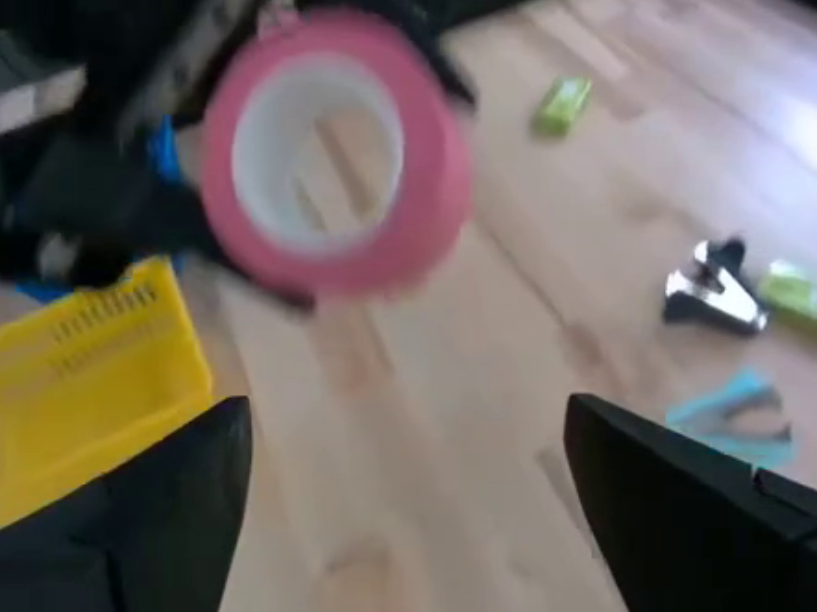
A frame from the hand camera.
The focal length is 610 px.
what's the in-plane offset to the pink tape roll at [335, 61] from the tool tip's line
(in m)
0.018 m to the left and 0.064 m up.

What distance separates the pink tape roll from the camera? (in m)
Somewhere near 0.137 m.

